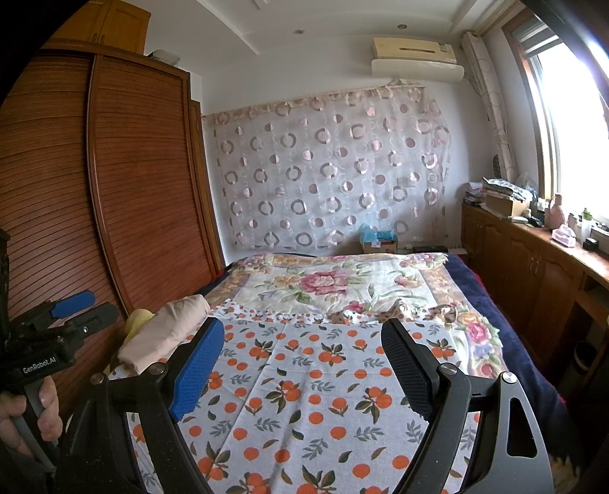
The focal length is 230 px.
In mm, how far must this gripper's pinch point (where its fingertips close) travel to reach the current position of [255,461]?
265

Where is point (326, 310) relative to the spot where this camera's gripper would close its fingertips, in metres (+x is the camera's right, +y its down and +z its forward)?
(0.110, 0.162, 0.892)

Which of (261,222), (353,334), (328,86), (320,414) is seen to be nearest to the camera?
(320,414)

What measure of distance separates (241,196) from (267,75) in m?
1.254

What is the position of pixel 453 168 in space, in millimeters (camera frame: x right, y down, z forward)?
(1425, -887, 1794)

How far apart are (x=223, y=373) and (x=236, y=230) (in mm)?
2129

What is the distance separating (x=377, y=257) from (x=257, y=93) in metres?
1.848

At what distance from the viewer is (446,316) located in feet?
2.416

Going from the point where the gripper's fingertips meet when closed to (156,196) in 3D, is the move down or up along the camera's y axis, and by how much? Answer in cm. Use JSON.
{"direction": "up", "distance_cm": 34.4}

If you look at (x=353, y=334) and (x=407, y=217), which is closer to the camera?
(x=353, y=334)

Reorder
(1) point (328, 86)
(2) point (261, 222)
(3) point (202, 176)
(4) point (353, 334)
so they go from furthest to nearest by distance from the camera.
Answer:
(2) point (261, 222) > (1) point (328, 86) > (3) point (202, 176) > (4) point (353, 334)

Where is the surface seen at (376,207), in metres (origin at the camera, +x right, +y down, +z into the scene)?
(0.687, -0.514, 2.090)

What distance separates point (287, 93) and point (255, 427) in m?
2.360

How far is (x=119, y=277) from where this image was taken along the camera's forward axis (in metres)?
0.723

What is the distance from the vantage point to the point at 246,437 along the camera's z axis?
279 millimetres

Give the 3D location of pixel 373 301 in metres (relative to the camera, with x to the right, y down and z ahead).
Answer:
(0.324, 0.166, 1.043)

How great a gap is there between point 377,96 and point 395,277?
1654 mm

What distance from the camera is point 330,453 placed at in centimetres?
24.9

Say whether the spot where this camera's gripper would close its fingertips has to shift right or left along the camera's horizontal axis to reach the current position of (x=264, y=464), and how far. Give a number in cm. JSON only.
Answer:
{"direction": "left", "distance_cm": 4.9}

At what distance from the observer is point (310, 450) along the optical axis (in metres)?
0.256

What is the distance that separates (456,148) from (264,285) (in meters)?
2.076

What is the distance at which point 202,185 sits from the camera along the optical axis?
1297 mm

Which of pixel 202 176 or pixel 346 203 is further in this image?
pixel 346 203

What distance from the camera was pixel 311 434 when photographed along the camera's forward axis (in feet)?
0.919

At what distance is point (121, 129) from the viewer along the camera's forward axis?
654mm

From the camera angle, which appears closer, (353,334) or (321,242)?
(353,334)

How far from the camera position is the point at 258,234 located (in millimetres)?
2374
